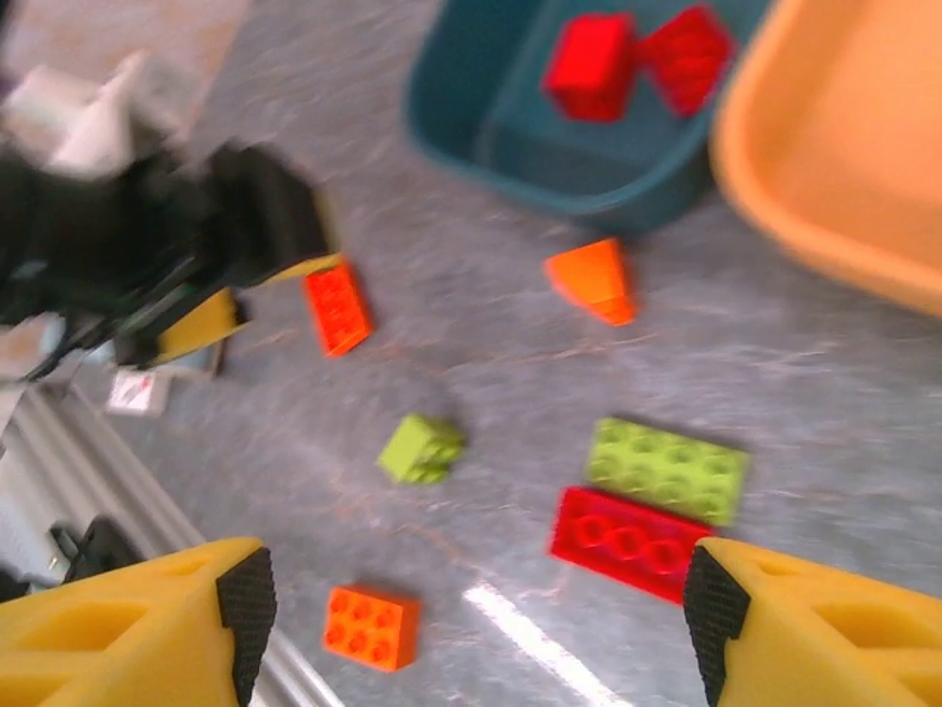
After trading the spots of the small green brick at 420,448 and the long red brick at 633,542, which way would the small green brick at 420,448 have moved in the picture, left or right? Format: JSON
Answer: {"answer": "right"}
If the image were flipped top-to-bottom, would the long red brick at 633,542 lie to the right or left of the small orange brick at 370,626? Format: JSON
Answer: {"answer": "right"}
